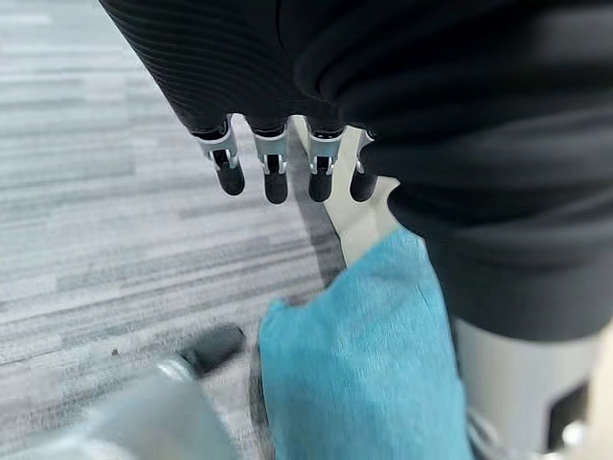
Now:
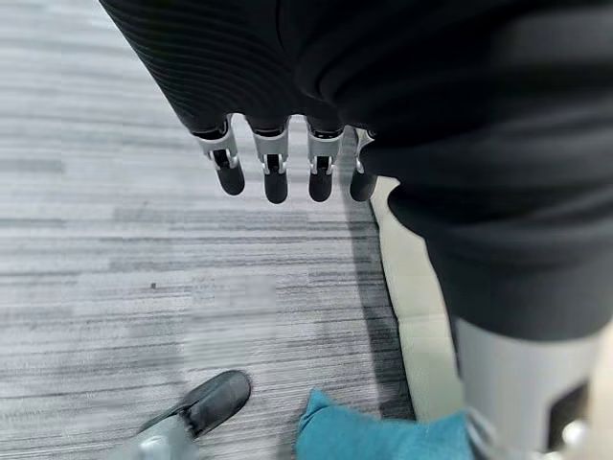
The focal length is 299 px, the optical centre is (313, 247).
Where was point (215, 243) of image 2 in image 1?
[175, 291]
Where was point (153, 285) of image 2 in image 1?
[114, 352]
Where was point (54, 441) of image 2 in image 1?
out of view
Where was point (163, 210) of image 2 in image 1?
[111, 268]
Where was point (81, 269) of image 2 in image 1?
[32, 353]
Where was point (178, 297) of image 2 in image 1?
[144, 359]
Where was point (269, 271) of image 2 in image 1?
[237, 308]
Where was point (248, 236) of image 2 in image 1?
[208, 275]
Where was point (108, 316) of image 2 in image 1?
[71, 397]
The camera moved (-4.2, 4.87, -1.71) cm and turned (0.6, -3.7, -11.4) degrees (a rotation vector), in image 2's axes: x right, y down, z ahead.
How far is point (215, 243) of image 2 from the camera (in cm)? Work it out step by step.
Match in image 1: (175, 291)
Lens distortion: small
With the camera's turn undone = (175, 291) rotated by (-0.6, 3.7, 11.4) degrees = (191, 267)
Parallax in x = 191 − 215 = -24 px
Pixels from centre = 191 − 313 = -122 px
Depth = (focal length × move right − pixels from centre × move ahead) ÷ parallax = (299 × (-4.2) − (-122) × (-1.71)) ÷ (-24) = (-1255.8 − 208.62) ÷ (-24) = -1464.42 ÷ (-24) = 61.0 cm
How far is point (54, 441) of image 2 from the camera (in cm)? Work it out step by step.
Match in image 1: out of view, so can't triangulate
Estimated depth ≈ 44.5 cm
